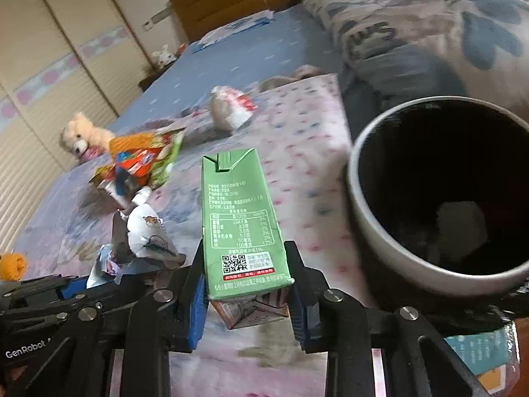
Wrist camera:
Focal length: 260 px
Check whether the width of the green milk carton seen at (x=250, y=279) is under 14mm. -> no
Report the depth value at the green milk carton seen at (x=250, y=279). -> 88mm from the camera.
